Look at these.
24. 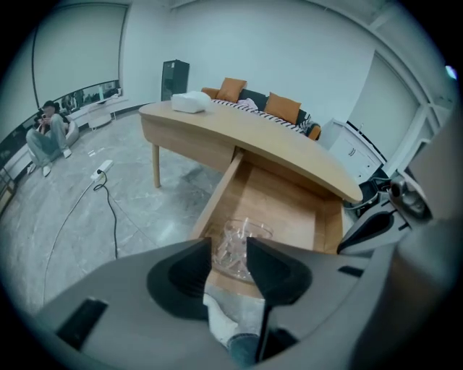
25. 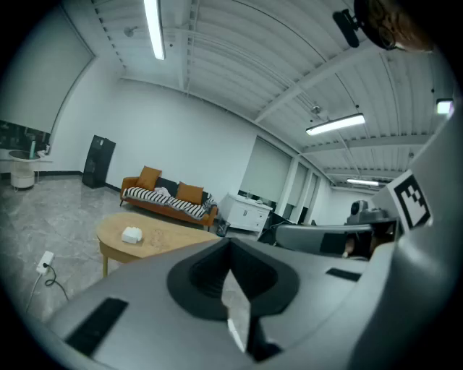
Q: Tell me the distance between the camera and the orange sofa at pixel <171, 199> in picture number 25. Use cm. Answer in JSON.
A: {"result_cm": 180.7}
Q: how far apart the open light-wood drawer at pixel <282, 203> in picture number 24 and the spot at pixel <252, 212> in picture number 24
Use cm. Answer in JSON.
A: {"result_cm": 9.6}
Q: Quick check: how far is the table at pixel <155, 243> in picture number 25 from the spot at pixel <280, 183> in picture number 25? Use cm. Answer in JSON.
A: {"result_cm": 342.4}
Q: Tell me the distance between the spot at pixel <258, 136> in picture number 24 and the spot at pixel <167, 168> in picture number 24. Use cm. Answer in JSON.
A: {"result_cm": 70.0}
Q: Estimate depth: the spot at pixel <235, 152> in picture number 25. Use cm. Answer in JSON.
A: {"result_cm": 258.7}
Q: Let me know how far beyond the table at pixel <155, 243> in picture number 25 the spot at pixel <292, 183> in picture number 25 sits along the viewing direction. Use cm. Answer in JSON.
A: {"result_cm": 265.8}
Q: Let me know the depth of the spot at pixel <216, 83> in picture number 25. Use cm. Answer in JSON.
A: {"result_cm": 178.0}
